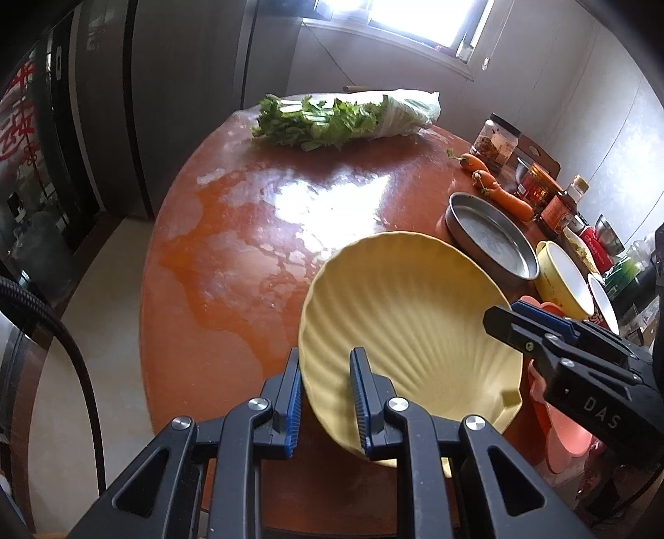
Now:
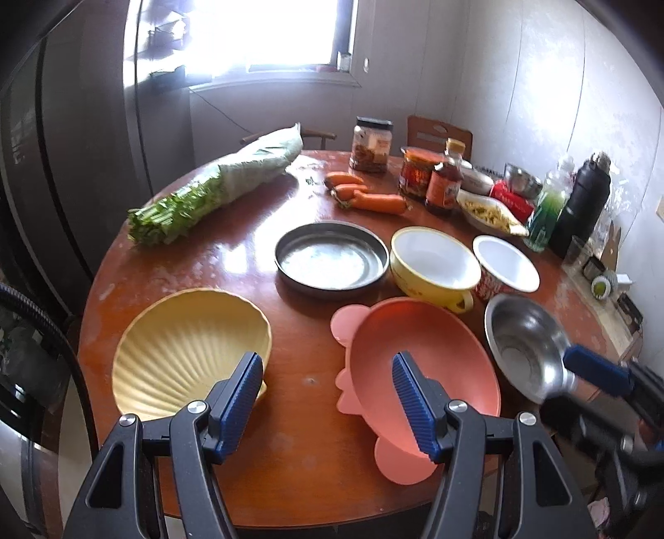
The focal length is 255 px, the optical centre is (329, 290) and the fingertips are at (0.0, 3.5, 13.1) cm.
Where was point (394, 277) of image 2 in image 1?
[539, 281]
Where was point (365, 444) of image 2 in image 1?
[531, 433]
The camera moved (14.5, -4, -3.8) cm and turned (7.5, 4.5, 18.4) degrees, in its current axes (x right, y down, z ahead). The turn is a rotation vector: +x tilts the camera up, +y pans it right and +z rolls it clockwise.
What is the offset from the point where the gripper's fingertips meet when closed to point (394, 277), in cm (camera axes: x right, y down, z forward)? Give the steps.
Same point in image 1: (539, 281)
Lens distortion: too large to triangulate
Estimated depth: about 28.3 cm
Right of the camera = (x - centre x) * depth / focal length = (394 - 329) * 28.3 / 255 = 7.2 cm
Down from the camera = (y - centre y) * depth / focal length = (277 - 290) * 28.3 / 255 = -1.4 cm
From the fingertips = (right, down, depth) - fingertips = (7.2, -1.4, 28.3) - (0.0, 3.5, 13.1) = (7.2, -4.9, 15.2) cm
Is that point where the fingertips would close? no
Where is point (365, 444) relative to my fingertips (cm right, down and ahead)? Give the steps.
Same point in image 1: (531, 433)
Lens distortion: too large to triangulate
Estimated depth: about 17.0 cm
Right of the camera: about 2.8 cm
Down from the camera: about 12.0 cm
From the fingertips = (right, down, depth) - fingertips = (2.8, 12.0, 17.0) - (0.0, 3.5, 13.1) = (2.8, 8.5, 3.9) cm
Is that point where the fingertips would close? no
